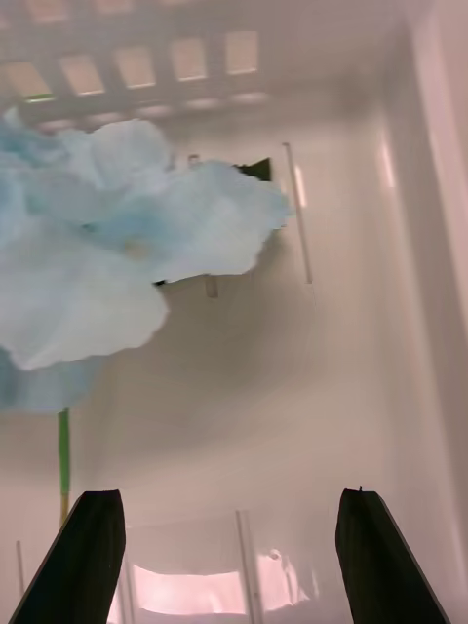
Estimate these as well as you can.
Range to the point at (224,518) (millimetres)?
The depth is 180 millimetres.
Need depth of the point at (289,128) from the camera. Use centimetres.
It's about 20.0 centimetres away.
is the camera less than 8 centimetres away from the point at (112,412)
Nope.
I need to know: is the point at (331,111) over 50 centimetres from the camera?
Nope.
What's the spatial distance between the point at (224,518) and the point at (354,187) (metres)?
About 0.176 metres apart.
